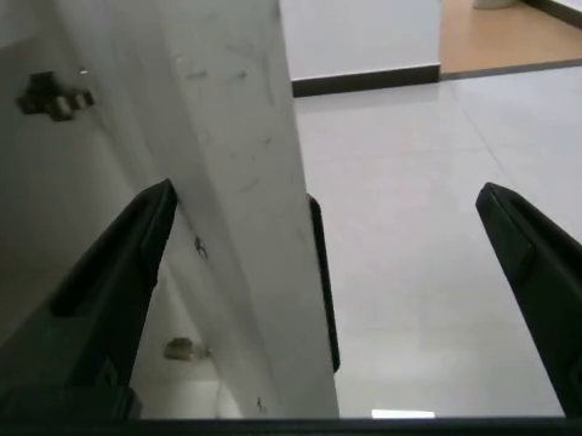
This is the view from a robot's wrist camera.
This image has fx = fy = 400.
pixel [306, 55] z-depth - 151.2 centimeters.
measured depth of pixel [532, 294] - 9.7 centimeters.
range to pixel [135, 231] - 10.2 centimeters.
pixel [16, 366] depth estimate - 6.9 centimeters.
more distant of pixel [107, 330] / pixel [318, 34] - Pixel [318, 34].
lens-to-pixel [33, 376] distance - 6.6 centimeters.
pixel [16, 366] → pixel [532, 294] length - 11.1 centimeters.
